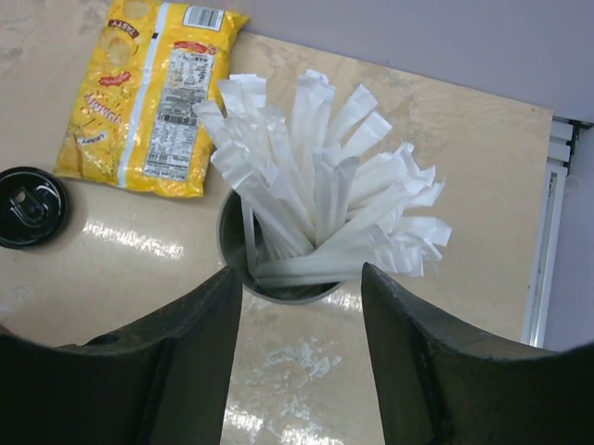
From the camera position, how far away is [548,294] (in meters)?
0.428

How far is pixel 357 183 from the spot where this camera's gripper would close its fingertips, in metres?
0.080

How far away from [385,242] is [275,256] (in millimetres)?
110

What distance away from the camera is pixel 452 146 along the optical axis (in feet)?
1.431

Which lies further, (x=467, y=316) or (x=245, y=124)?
(x=467, y=316)

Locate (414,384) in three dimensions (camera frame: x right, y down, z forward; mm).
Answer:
(24, 34, 79)

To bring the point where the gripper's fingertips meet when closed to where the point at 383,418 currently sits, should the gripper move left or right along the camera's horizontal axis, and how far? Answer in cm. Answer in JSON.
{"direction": "right", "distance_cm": 2.6}

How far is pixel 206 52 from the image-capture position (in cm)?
41.0

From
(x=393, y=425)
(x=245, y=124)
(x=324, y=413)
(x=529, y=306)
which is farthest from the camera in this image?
(x=529, y=306)

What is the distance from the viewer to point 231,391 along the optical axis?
1.243 feet

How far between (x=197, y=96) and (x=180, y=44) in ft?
0.223

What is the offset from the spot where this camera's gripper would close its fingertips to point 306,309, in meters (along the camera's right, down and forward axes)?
(0.004, 0.070, 0.247)

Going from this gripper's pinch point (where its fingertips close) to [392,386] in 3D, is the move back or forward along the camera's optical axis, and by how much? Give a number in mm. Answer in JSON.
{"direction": "back", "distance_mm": 51}

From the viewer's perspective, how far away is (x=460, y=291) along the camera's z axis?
405 mm

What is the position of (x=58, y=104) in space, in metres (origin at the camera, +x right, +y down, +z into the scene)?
(-0.293, -0.148, 0.431)

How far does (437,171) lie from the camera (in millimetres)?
430

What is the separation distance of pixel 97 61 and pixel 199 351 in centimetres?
44.2

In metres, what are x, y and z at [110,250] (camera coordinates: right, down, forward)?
(-0.214, 0.025, 0.402)

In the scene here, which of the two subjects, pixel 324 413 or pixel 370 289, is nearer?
pixel 370 289

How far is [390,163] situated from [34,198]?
396 mm

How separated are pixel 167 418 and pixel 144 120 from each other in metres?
0.395

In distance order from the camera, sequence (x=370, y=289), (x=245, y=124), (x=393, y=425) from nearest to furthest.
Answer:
(x=393, y=425) → (x=370, y=289) → (x=245, y=124)

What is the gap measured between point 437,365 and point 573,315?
44.0 cm

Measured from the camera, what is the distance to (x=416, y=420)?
7.8 centimetres

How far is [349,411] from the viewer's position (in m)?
0.379

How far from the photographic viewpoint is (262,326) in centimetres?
39.2

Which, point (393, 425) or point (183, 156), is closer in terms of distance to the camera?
point (393, 425)
